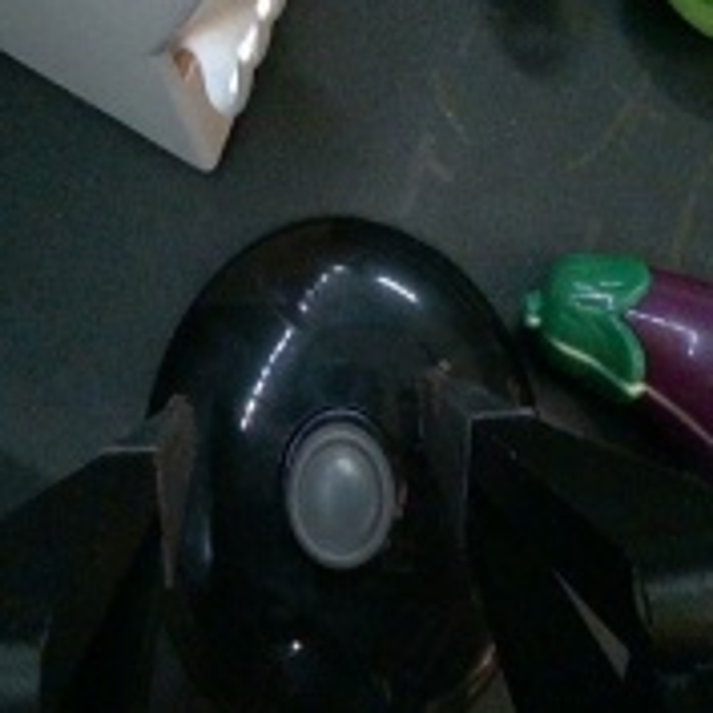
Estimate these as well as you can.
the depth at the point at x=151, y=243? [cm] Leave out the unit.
18
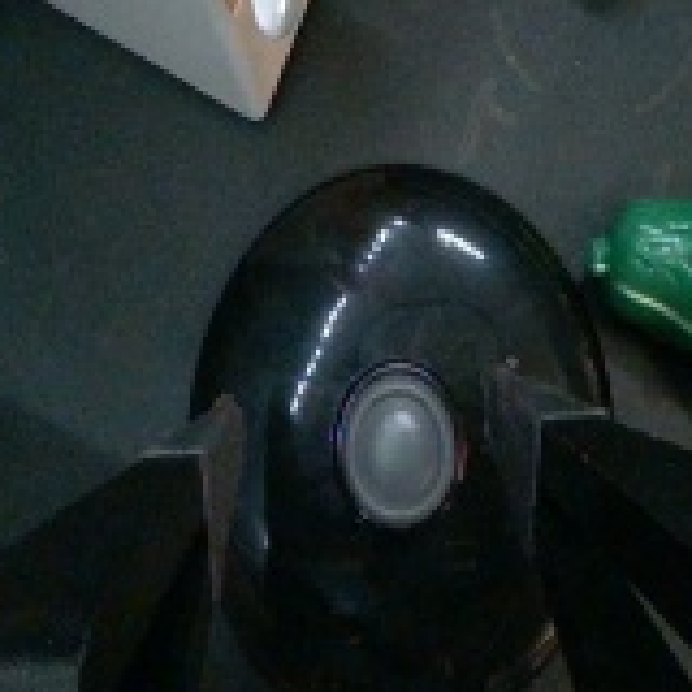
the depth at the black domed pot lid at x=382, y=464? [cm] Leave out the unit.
16
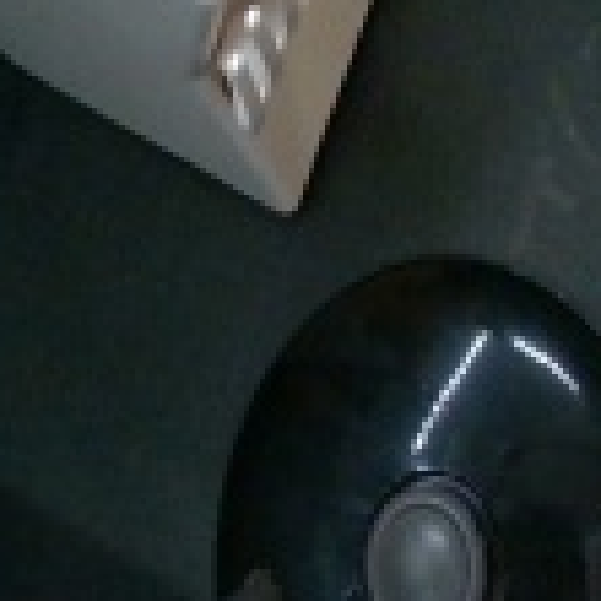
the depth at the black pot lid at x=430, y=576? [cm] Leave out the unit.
17
